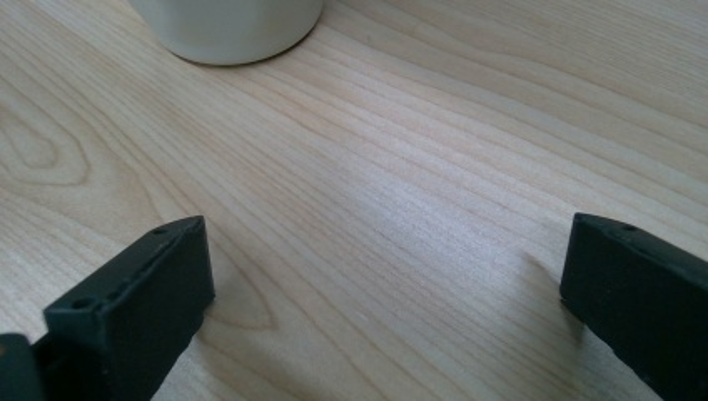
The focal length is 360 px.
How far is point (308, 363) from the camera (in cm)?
8.8
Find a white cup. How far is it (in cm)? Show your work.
Location: (219, 32)
Edges: (154, 32), (308, 32)
Size in pixels = 308 − 154 = 154 px
True size ≈ 5.4 cm
Depth = focal length × true size / size in pixels = 360 × 5.4 / 154 = 12.6 cm
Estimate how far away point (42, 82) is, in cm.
12.9
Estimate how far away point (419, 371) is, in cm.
8.7
